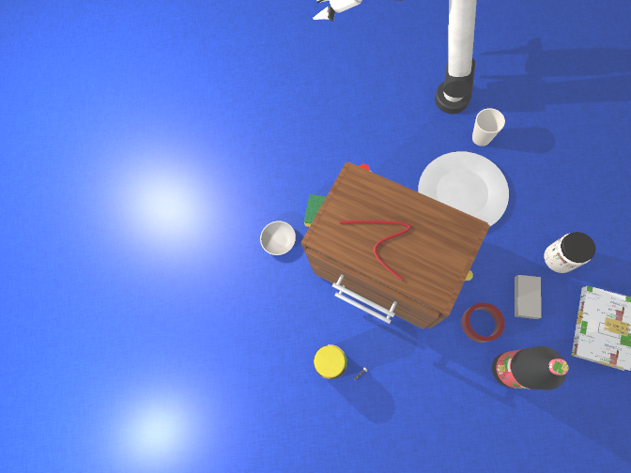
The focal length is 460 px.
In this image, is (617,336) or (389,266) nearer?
(389,266)

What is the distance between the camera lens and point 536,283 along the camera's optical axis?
120.7 centimetres

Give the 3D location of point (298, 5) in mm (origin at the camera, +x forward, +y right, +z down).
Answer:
(1591, -60, -806)

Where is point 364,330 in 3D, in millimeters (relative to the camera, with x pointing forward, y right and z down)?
(1241, 134, 257)

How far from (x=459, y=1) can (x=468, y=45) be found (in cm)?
15.3

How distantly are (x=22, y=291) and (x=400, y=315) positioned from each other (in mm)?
1120

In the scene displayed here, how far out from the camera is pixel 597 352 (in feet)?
3.766

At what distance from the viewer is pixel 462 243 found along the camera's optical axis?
1.016 m

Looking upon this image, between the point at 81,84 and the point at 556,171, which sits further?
the point at 81,84

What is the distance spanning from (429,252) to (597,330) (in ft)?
1.719

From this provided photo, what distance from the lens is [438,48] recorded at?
1487 mm

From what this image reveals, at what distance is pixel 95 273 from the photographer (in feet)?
4.468

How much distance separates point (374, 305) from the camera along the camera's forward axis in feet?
3.469

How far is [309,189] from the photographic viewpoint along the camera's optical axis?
1380 millimetres

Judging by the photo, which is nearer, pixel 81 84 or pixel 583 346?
pixel 583 346

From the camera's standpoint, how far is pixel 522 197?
51.68 inches

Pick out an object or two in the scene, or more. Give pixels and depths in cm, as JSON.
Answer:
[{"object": "jar", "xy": [569, 252], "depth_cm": 113.8}, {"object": "book", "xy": [606, 328], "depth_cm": 116.3}, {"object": "bowl", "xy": [277, 237], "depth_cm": 133.9}]

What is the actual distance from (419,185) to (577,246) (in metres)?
0.434
